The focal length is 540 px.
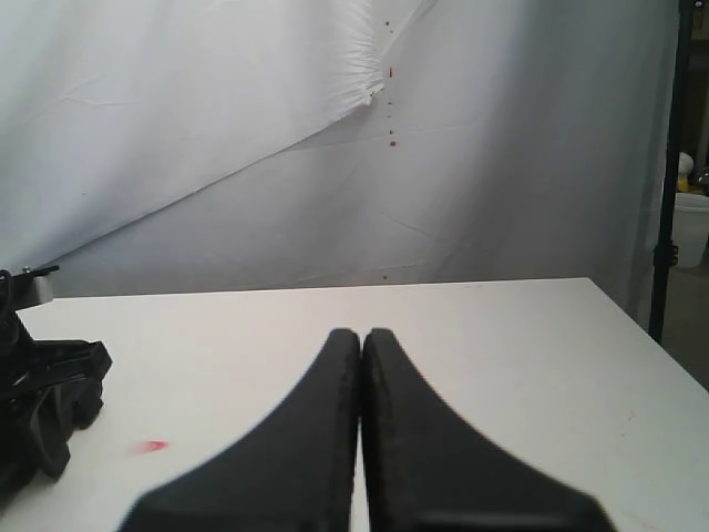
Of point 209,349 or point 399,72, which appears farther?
point 399,72

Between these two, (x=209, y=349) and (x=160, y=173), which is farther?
(x=160, y=173)

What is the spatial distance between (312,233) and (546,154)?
427 mm

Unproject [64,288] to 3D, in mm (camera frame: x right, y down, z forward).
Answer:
(-517, 82, 986)

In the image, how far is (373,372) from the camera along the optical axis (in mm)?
96

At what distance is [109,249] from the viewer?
0.96 m

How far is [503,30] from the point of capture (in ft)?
2.86

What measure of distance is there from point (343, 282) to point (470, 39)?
46.7cm

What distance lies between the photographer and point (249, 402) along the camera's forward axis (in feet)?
1.61

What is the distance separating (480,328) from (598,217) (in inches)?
19.67

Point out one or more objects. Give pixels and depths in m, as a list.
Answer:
- dark stand pole (671, 166): 0.910 m

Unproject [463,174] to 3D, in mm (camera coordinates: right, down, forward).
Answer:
(191, -119, 951)

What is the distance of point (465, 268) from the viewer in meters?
1.01

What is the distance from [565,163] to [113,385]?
78.0 cm

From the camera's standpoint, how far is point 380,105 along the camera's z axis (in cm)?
90.2

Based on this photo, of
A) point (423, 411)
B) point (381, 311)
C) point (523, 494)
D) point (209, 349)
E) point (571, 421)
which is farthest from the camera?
point (381, 311)

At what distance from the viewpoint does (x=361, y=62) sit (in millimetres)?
871

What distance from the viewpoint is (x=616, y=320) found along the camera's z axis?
615 mm
